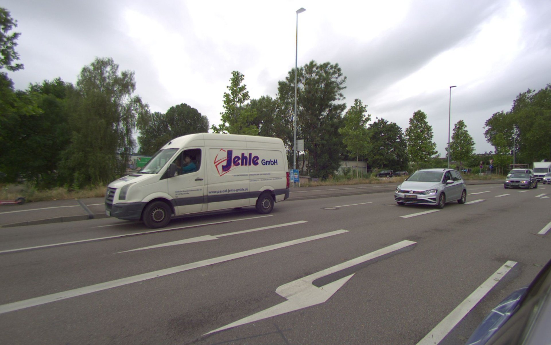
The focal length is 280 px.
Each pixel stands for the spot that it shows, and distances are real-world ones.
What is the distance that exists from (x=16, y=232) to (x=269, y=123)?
122 ft

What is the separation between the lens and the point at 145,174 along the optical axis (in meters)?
7.78

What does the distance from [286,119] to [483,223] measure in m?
38.7

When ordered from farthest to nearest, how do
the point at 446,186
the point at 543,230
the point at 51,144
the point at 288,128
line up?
1. the point at 288,128
2. the point at 51,144
3. the point at 446,186
4. the point at 543,230

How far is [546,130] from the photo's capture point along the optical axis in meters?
52.3

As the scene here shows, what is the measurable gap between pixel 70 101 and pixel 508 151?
72.6 meters

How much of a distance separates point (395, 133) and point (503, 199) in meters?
67.8

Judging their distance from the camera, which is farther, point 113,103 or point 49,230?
point 113,103

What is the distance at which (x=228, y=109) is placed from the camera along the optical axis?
58.5 feet

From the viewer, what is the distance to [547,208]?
10.9 m

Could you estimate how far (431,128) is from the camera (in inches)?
1356

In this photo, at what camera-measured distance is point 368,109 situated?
26.8 m

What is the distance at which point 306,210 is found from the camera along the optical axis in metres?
10.4

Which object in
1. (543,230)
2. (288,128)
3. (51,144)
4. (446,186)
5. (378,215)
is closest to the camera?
(543,230)

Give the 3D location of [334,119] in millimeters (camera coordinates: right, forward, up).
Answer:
(9141, 41694, 6979)

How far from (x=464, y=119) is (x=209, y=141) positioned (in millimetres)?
45672

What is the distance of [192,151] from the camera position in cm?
941

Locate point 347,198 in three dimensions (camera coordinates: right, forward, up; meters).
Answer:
(3.90, 14.74, -1.47)

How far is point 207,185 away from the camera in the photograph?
328 inches

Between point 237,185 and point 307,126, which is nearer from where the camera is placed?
point 237,185

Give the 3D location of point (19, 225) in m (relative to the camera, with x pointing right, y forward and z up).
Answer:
(-6.80, 7.67, -1.46)

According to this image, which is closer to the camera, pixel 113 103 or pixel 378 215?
pixel 378 215

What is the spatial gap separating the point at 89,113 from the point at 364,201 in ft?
103
